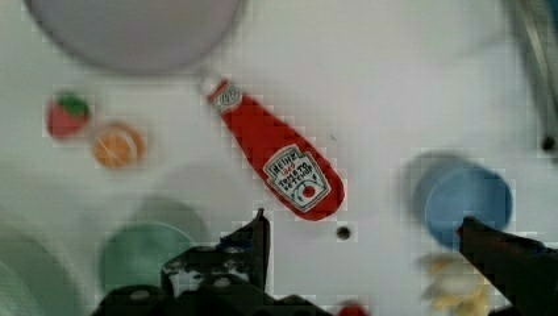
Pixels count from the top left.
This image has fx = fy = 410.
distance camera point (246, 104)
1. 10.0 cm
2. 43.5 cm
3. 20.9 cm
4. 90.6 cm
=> 2. 43.5 cm
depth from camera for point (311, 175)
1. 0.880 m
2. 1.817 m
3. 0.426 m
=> 3. 0.426 m
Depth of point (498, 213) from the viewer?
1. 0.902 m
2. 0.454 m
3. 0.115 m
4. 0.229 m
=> 2. 0.454 m
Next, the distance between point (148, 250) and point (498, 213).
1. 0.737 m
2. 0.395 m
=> 2. 0.395 m
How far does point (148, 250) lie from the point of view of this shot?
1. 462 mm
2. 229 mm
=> 1. 462 mm
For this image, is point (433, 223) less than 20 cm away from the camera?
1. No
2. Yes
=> 1. No
